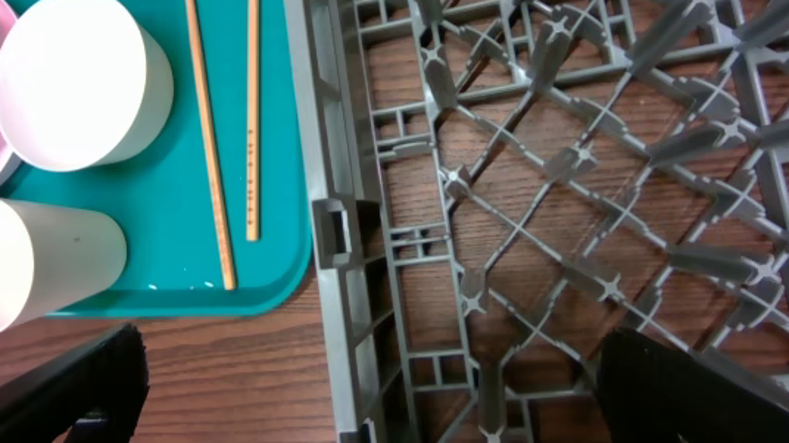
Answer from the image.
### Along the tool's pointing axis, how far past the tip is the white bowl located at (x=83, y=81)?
Looks like 26.7 centimeters.

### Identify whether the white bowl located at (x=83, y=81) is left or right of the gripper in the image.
Going by the photo, left.

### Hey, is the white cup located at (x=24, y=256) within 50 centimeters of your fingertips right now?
yep

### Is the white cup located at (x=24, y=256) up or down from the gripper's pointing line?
Go down.

